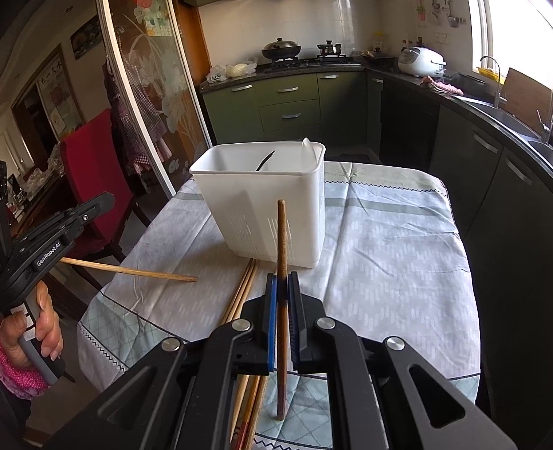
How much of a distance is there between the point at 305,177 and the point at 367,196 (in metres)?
0.239

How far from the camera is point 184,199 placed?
47.6 centimetres

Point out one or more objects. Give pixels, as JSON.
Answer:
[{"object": "dark chopstick", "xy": [281, 241]}]

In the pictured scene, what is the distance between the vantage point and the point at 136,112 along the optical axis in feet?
2.239

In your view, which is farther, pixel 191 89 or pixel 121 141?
pixel 191 89

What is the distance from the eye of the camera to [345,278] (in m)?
0.278

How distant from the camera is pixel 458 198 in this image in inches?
28.88

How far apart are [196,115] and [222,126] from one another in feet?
0.865

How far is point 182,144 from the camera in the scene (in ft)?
3.785

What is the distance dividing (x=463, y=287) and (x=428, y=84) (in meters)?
0.991

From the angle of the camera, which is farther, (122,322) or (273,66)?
(273,66)

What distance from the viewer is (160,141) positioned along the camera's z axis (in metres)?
0.943

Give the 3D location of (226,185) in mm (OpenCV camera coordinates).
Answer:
(-51, -40, 225)

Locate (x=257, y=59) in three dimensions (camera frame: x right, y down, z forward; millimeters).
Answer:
(-165, -1371, 1495)

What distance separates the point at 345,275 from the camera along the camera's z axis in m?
0.282

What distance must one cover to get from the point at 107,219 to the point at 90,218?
1017mm

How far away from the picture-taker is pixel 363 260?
292mm

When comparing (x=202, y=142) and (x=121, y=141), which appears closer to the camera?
(x=121, y=141)
